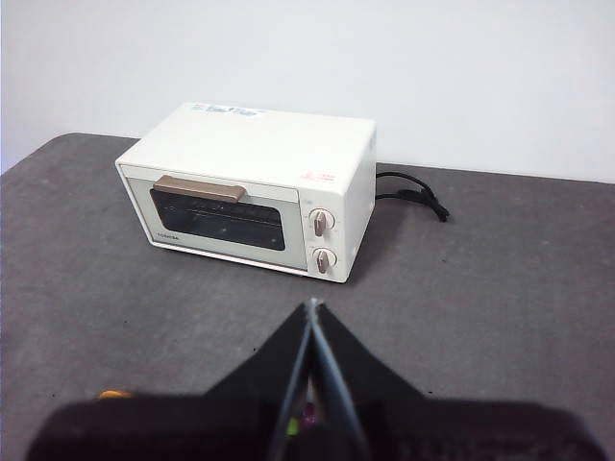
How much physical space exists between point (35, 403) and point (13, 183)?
23.70 inches

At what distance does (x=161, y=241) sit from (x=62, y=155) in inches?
19.98

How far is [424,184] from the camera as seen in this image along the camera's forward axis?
0.863m

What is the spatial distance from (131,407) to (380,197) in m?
0.839

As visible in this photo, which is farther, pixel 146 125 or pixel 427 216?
pixel 146 125

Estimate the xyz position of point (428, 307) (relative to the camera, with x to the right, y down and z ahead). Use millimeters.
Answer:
(173, 121, 666)

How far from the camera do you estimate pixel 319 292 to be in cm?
70.0

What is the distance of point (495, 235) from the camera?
0.779m

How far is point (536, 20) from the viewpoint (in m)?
0.731

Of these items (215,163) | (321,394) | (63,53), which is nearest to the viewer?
(321,394)

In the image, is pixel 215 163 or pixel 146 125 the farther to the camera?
pixel 146 125

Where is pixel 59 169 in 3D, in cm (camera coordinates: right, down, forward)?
(-59.6, -13.9, 101.4)

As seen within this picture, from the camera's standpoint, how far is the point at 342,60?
85.8 cm

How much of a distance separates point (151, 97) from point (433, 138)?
65.7 centimetres

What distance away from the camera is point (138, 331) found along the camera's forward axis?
657 mm

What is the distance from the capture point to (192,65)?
0.946 meters

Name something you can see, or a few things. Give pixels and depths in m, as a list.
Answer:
- oven (252, 187): 0.601 m

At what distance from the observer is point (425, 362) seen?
598 millimetres
